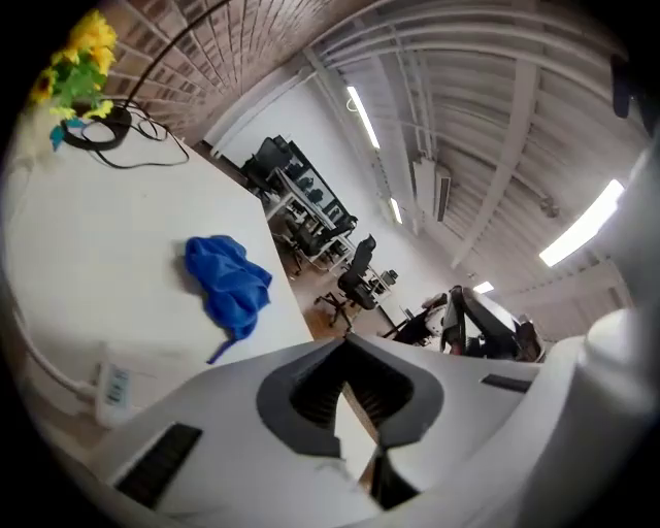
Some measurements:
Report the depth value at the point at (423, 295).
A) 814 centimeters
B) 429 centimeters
B
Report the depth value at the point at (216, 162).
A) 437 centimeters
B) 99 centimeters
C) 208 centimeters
C
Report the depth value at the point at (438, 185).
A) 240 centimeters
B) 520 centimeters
A
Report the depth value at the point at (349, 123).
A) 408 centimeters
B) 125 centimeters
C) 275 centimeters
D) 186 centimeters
C
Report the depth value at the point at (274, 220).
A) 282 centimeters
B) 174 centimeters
A
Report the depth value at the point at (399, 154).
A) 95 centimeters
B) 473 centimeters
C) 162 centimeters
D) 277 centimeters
D
